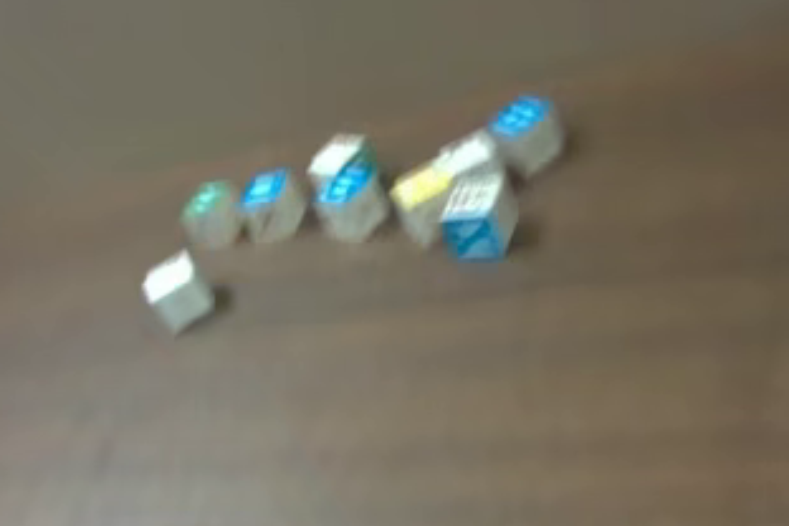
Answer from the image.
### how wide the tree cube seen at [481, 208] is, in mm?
43

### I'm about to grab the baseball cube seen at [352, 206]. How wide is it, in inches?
1.8

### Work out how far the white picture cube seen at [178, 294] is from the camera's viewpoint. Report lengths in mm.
509

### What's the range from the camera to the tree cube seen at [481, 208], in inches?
17.4

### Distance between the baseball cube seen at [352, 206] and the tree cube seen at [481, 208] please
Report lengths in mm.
99

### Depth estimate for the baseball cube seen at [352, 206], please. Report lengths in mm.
507

